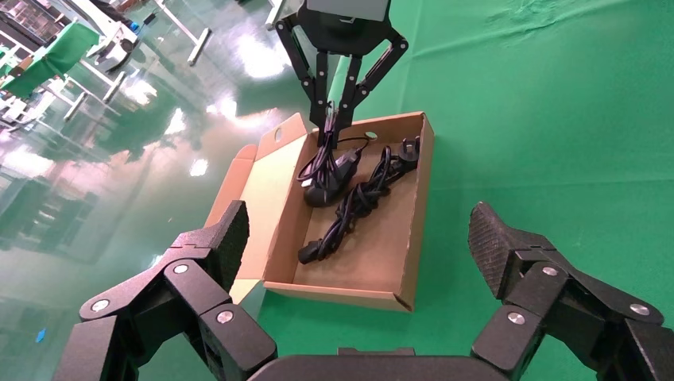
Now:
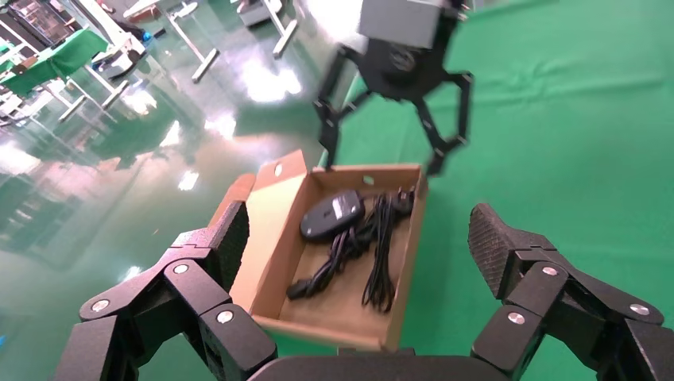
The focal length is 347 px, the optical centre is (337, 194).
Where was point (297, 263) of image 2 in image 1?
[306, 226]
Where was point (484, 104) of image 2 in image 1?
[487, 40]
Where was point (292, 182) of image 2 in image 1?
[294, 147]
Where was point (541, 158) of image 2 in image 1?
[553, 88]
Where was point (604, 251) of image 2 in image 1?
[628, 176]
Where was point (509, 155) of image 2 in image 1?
[517, 90]
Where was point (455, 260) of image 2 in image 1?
[467, 206]
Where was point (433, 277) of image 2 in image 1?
[446, 225]
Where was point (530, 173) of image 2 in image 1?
[542, 105]
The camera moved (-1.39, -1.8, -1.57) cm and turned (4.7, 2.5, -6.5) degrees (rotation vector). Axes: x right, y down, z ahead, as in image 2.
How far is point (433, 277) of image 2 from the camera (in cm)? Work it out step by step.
Match in image 1: (446, 225)
Lens distortion: small
Corrected for the turn = (446, 225) rotated by (-4.7, -2.5, 6.5) degrees = (425, 265)
Parallax in y = 265 - 277 = -12 px
Pixels from centre = 265 - 194 = 71 px
Depth = (focal length * move down - pixels from centre * move ahead) / parallax = (347 * (-1.8) - 71 * (-1.57)) / (-12) = (-624.6 - (-111.47)) / (-12) = -513.13 / (-12) = 42.8 cm
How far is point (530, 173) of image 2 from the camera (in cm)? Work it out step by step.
Match in image 1: (542, 105)
Lens distortion: small
Corrected for the turn = (542, 105) rotated by (-4.7, -2.5, 6.5) degrees = (526, 158)
Parallax in y = 158 - 173 = -15 px
Pixels from centre = 158 - 194 = -36 px
Depth = (focal length * move down - pixels from centre * move ahead) / parallax = (347 * (-1.8) - (-36) * (-1.57)) / (-15) = (-624.6 - 56.52) / (-15) = -681.12 / (-15) = 45.4 cm
